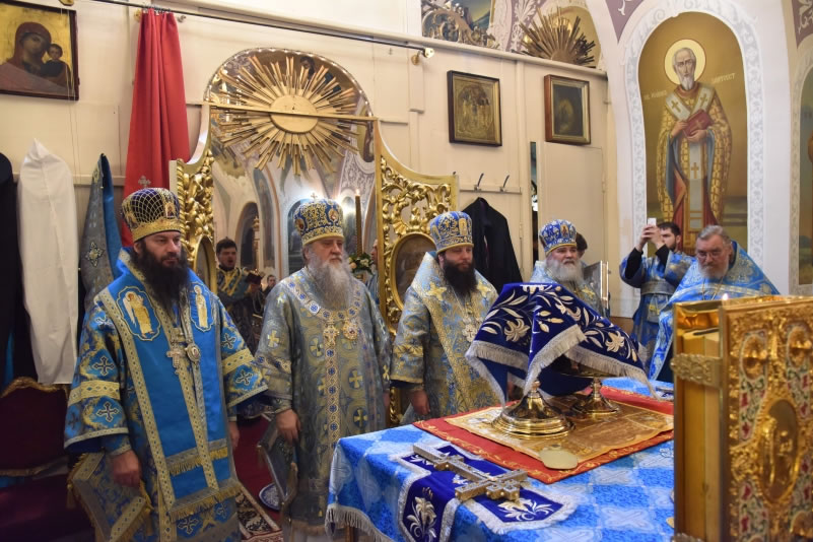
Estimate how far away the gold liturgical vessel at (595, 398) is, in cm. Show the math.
Edges: (559, 407), (619, 407)
Physical span ~ 20.4 cm
Span in the image = 619 - 559 = 60 px
Focal length ~ 580 px
Distance = focal length * physical span / span in the image = 580 * 20.4 / 60 = 197.2 cm
